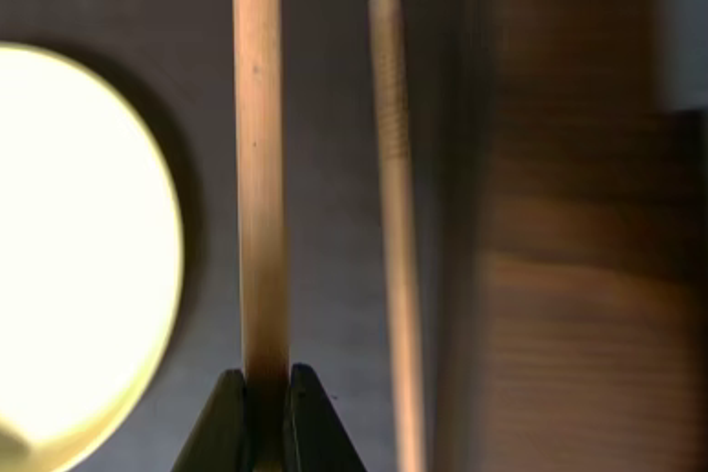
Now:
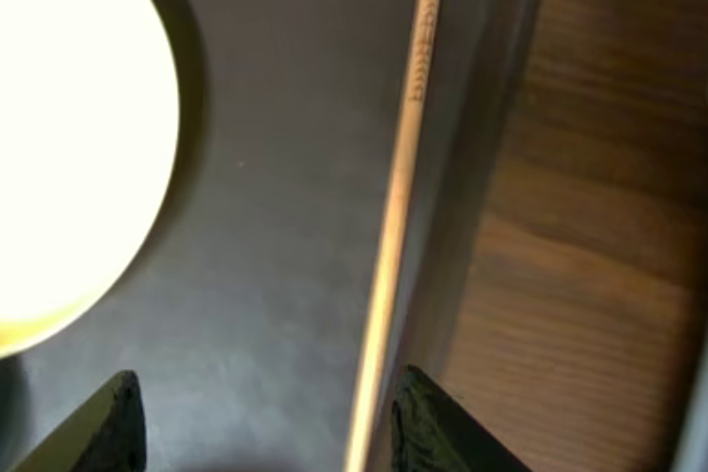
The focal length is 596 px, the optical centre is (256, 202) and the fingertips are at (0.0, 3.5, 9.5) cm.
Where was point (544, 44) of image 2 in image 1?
[503, 84]
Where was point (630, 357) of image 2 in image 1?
[649, 363]
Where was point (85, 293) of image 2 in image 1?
[118, 401]
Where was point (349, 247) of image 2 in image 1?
[363, 308]
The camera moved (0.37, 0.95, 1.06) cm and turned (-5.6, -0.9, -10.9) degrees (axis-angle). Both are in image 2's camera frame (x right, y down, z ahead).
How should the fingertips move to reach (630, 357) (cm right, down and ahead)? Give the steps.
Same point in image 1: (649, 363)
Lens distortion: small, but the point shifts too little to triangulate reliably
Depth by eye: about 21.5 cm
Right of the camera: about 13.7 cm
Down from the camera: about 5.7 cm
From the fingertips = (right, down, depth) - fingertips = (13.7, 5.7, 21.5) - (0.0, 3.5, 9.5) = (13.7, 2.2, 12.0) cm
Would closing now pinch that exact spot? no
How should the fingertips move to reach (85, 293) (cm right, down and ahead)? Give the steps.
Same point in image 1: (118, 401)
Lens distortion: small
With the camera's turn undone = (118, 401) rotated by (5.6, 0.9, 10.9) degrees = (102, 310)
Shift in x = 102 - 85 = 17 px
Pixels from centre = 102 - 256 = -154 px
Depth = (focal length * move right - pixels from centre * move ahead) / shift = (596 * 0.37 - (-154) * 1.06) / 17 = (220.52 - (-163.24)) / 17 = 383.76 / 17 = 22.6 cm
Right of the camera = (x - centre x) * depth / focal length = (85 - 256) * 22.6 / 596 = -6.5 cm
Down from the camera = (y - centre y) * depth / focal length = (293 - 202) * 22.6 / 596 = 3.5 cm
From the fingertips = (right, down, depth) - fingertips = (-6.5, 3.5, 22.6) - (0.0, 3.5, 9.5) = (-6.5, 0.0, 13.1) cm
Would closing now pinch that exact spot? no
